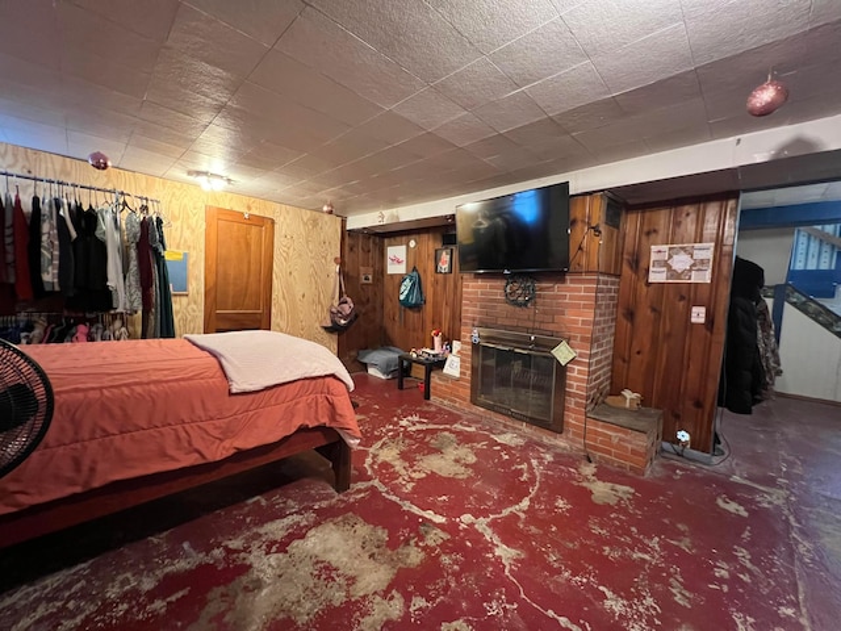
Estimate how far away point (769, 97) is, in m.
1.396
